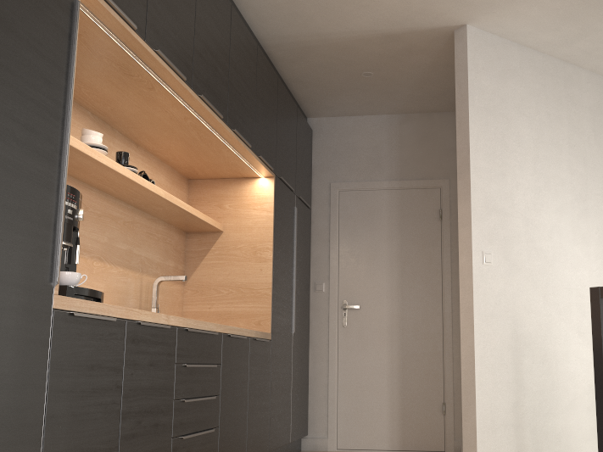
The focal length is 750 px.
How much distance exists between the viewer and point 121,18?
2.83m

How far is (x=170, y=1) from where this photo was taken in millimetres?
3290

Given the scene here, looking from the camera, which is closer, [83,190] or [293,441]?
[83,190]

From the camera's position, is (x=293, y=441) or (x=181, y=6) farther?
(x=293, y=441)

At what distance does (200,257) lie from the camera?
16.4 feet

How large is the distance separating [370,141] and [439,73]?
3.46 ft

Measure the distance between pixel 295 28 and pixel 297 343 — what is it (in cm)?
226

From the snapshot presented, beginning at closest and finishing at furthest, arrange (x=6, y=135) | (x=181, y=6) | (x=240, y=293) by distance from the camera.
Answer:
(x=6, y=135), (x=181, y=6), (x=240, y=293)

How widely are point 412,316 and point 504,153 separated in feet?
5.84

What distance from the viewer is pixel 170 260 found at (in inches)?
188

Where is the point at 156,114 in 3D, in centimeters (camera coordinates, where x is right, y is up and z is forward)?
(-72, 56, 381)

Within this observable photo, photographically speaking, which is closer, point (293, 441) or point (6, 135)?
point (6, 135)

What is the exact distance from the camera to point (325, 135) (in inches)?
247

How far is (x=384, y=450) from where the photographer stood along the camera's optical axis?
225 inches

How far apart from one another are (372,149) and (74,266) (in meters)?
3.80

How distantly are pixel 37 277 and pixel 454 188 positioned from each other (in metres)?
4.25

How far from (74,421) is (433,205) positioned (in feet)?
13.3

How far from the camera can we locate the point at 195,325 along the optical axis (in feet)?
11.5

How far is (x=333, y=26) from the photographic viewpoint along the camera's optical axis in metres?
4.63

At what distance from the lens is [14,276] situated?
213 cm

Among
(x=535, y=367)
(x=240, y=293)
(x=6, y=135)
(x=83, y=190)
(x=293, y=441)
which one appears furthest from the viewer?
(x=293, y=441)

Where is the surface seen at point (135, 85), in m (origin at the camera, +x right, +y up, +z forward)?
(-0.74, 0.63, 3.43)

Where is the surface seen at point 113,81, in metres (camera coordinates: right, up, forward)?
(-0.83, 0.64, 3.40)
